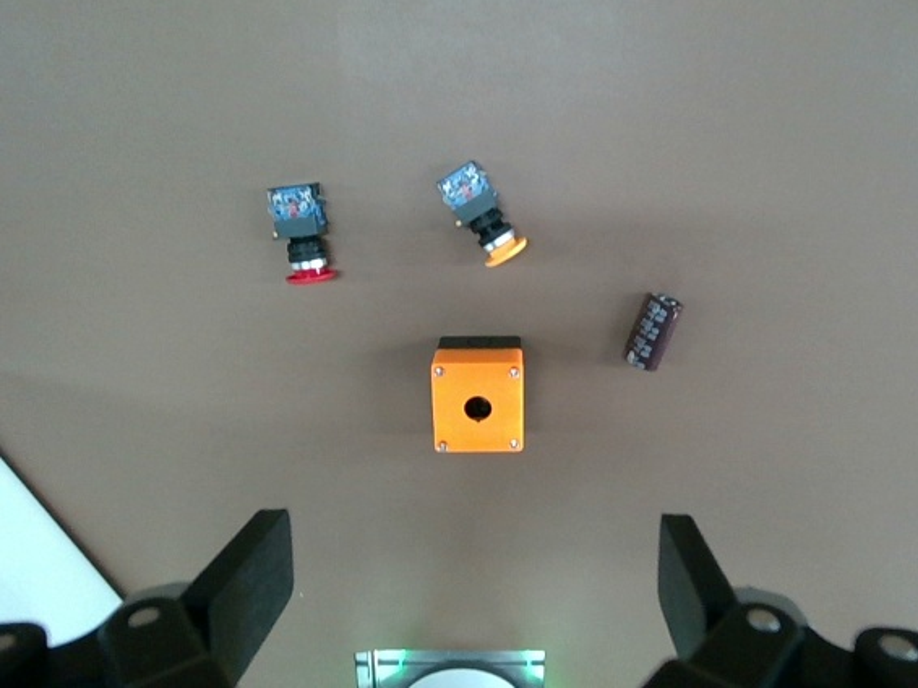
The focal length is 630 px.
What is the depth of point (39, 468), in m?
0.577
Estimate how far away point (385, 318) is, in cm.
54.2
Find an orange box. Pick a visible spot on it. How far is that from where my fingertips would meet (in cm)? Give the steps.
Where the fingertips would meet: pixel (481, 529), depth ≈ 16.4 cm
Orange box: pixel (477, 375), depth ≈ 49.3 cm
Forward = object depth - fingertip depth = 49.3 - 16.4 = 32.9 cm
Right of the fingertips ≈ -2.5 cm
Down from the fingertips ≈ -0.1 cm
Total distance = √(forward² + right² + down²) = √(32.9² + (-2.5)² + (-0.1)²) = 33.0 cm
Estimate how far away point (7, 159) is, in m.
0.494
